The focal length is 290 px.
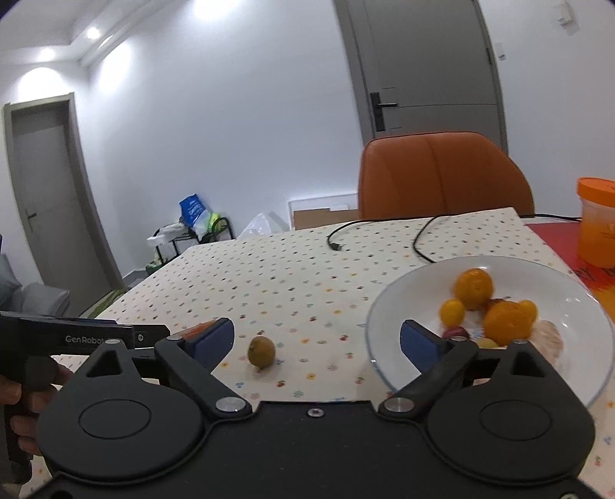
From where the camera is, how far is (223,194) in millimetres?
1918

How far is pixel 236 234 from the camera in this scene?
6.628 ft

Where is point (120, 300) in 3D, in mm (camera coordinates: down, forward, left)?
(82, 423, 348)

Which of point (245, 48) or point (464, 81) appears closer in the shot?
point (464, 81)

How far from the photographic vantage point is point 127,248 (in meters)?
2.40

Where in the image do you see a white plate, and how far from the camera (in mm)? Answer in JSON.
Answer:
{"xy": [400, 303], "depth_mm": 242}

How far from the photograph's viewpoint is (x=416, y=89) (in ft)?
4.47

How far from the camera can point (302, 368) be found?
230 millimetres

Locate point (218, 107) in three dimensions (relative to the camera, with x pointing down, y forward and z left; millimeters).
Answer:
(-977, 1659, 646)

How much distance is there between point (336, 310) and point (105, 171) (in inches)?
110.46

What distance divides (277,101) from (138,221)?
1632mm

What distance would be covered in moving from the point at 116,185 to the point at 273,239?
2.42 m

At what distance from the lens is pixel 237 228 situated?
200.3 centimetres

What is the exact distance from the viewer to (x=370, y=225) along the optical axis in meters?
0.52

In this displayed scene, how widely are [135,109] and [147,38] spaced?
0.63 metres

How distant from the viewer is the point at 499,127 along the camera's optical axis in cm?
131.2

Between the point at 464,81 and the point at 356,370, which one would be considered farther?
the point at 464,81

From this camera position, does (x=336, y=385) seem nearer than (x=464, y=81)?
Yes

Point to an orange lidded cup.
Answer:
[598,223]
